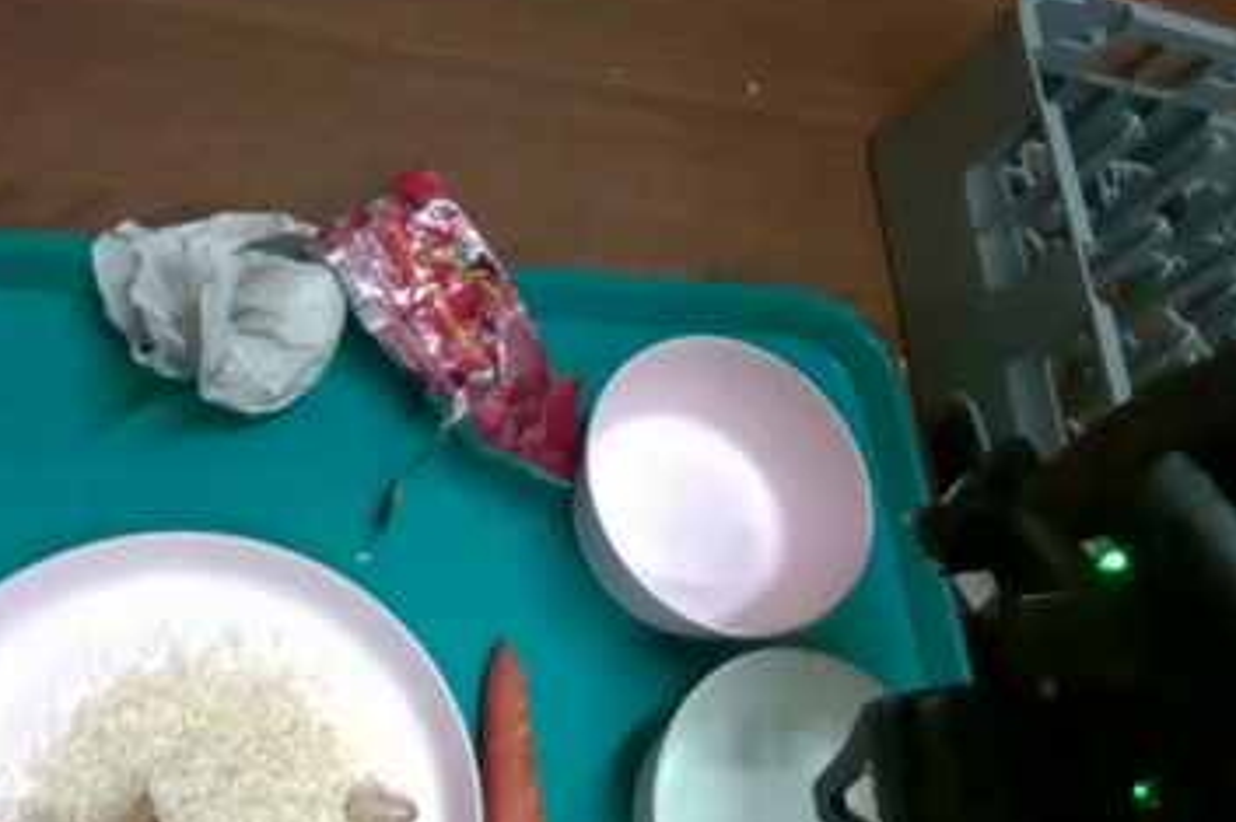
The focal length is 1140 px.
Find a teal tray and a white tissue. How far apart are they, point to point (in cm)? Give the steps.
Teal tray: at (33, 452), depth ≈ 38.2 cm
White tissue: at (229, 313), depth ≈ 39.1 cm
Offset in the image plane ≈ 8.0 cm
Depth offset = 39.1 − 38.2 = 0.9 cm
Straight-line distance = √(offset in the image plane² + depth offset²) = √(8.0² + 0.9²) = 8.1 cm
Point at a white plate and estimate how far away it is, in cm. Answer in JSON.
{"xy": [134, 592], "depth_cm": 36.8}
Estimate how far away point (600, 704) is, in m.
0.432
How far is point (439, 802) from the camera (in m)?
0.388
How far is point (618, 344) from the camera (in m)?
0.483
